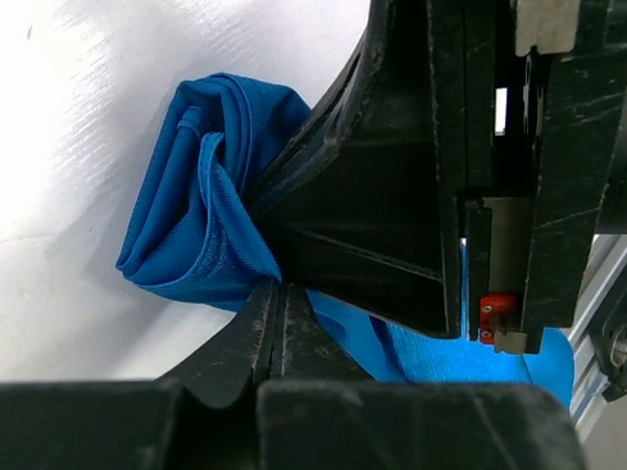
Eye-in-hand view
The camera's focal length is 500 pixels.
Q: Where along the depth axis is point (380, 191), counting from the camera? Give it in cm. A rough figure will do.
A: About 11 cm
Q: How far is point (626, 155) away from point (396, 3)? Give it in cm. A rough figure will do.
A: About 5 cm
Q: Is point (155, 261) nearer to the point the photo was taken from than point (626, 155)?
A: Nope
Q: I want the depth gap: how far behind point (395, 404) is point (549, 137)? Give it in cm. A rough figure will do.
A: About 5 cm
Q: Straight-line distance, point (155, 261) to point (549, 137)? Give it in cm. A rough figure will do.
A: About 11 cm
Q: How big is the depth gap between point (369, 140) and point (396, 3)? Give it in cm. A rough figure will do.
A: About 2 cm
